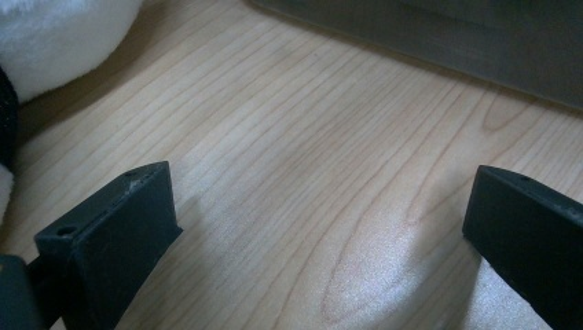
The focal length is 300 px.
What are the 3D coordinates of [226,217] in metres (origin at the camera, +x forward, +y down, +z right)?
(0.097, 0.017, -0.021)

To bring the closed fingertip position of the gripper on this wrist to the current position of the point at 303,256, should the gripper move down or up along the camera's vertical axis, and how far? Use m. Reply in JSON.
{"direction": "down", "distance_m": 0.026}

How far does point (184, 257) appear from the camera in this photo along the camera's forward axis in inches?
3.61

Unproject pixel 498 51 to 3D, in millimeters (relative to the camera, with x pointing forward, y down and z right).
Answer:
(124, -48, 87)

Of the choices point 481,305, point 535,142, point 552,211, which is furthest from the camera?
point 535,142

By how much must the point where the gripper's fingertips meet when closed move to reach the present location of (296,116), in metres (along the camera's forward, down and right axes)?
(0.002, -0.021, -0.008)

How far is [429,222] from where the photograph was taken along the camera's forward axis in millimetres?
96

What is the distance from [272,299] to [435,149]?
2.98 inches

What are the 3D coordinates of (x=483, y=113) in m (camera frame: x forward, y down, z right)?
(0.114, -0.020, 0.074)

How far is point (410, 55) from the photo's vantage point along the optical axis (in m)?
0.126

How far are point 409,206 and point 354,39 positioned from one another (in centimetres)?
7.7

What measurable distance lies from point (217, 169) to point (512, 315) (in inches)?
3.93

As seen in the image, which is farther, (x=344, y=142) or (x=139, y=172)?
(x=344, y=142)

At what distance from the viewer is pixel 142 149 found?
108 millimetres

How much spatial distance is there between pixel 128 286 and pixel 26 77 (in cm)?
8.2

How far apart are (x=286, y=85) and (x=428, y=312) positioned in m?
0.092

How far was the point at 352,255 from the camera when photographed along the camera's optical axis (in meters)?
0.092

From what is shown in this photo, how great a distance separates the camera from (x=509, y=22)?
12.5 centimetres

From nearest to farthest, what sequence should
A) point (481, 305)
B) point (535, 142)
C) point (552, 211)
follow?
point (552, 211) → point (481, 305) → point (535, 142)

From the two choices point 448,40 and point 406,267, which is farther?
point 448,40

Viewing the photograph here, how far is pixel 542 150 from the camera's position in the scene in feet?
0.352

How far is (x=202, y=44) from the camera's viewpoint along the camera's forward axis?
129 millimetres

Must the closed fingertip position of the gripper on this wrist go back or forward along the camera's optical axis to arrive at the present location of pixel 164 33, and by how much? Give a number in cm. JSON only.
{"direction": "forward", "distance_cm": 2.1}

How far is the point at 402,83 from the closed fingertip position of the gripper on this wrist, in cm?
5.0

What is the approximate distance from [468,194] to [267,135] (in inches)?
2.84

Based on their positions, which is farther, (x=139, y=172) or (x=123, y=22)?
(x=123, y=22)

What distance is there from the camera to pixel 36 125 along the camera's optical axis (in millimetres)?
112
